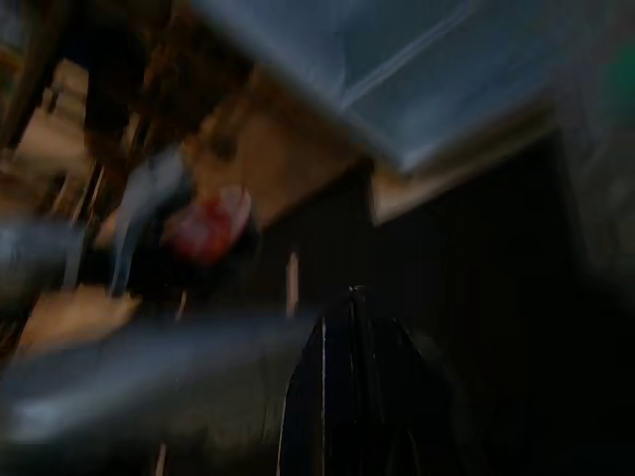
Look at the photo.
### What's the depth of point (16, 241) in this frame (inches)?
approximately 12.0 in

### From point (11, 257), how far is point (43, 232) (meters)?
approximately 0.027 m

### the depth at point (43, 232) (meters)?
approximately 0.311 m

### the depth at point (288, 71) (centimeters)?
approximately 68.1 cm

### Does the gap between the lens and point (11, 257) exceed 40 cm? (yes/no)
no

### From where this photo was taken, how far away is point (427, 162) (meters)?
approximately 0.866 m

